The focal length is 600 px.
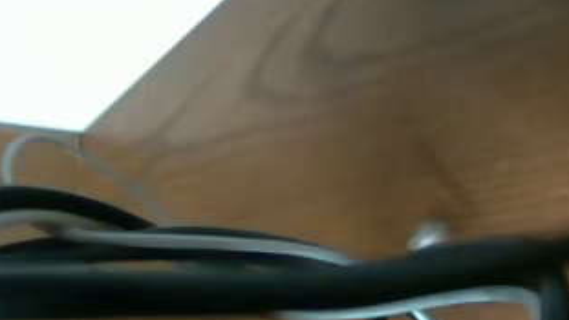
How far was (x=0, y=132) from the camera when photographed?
0.859m

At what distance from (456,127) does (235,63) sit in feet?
0.857

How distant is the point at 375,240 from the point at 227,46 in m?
0.260

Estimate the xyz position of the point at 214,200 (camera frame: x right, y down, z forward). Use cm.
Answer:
(-6.0, 3.6, 52.9)

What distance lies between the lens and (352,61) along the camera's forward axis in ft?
1.271

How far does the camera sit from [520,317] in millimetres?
265

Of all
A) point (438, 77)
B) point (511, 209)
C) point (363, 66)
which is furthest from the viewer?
point (363, 66)

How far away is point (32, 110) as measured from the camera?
82.2cm

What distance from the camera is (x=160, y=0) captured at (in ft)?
1.823

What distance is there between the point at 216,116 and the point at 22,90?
0.343 meters

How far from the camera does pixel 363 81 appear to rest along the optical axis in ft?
1.234

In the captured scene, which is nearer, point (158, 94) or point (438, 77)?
point (438, 77)

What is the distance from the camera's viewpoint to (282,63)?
459 millimetres

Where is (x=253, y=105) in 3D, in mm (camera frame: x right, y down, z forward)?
(-24, -45, 489)

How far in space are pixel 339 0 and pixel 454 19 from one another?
0.108 meters

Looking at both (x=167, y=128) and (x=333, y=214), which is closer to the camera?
(x=333, y=214)

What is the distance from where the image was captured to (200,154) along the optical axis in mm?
564

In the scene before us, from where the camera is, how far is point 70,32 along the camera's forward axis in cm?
60.8

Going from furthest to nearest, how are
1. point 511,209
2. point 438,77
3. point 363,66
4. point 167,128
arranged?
1. point 167,128
2. point 363,66
3. point 438,77
4. point 511,209

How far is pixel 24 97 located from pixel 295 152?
1.603 feet

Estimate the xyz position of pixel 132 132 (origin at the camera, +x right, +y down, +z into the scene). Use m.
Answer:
(-0.182, -0.033, 0.728)

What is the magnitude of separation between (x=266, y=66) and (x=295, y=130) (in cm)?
7.1
